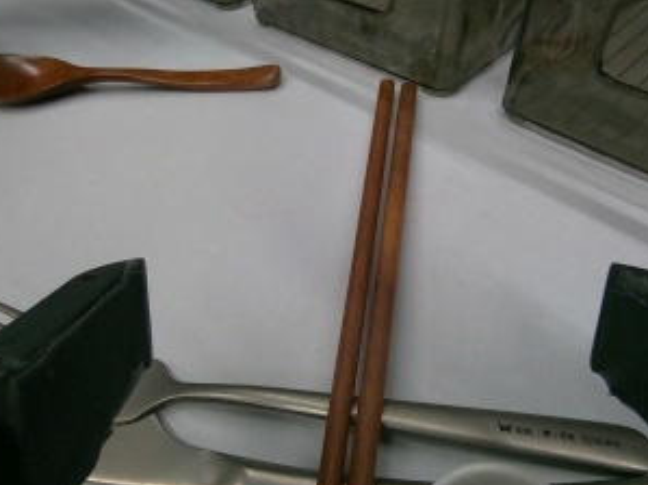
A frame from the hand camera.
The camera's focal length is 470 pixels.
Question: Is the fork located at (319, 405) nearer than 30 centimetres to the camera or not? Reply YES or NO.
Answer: YES

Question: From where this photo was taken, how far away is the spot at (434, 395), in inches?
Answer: Around 5.3 inches

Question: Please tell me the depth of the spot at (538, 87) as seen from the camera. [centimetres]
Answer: Around 19.0 centimetres

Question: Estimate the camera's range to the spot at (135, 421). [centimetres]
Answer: Around 13.2 centimetres

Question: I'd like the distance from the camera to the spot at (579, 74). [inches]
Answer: Around 6.9 inches

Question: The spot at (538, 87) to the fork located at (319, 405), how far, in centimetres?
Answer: Around 15.1 centimetres

